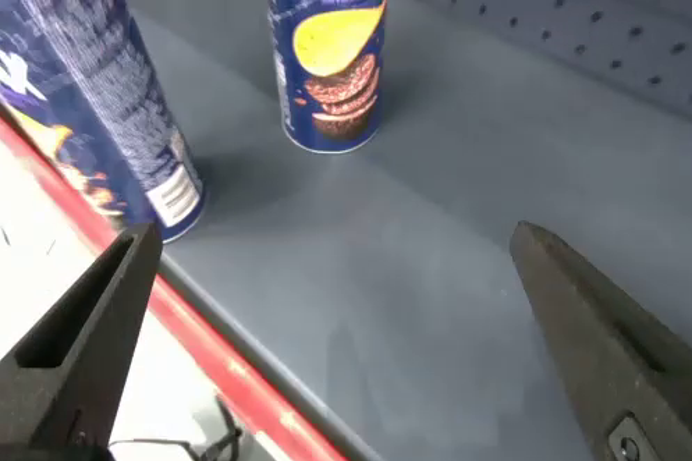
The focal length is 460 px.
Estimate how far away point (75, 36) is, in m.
0.144
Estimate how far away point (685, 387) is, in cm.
7.4
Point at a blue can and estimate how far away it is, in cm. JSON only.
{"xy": [54, 50], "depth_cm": 14.4}
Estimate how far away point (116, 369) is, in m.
0.098
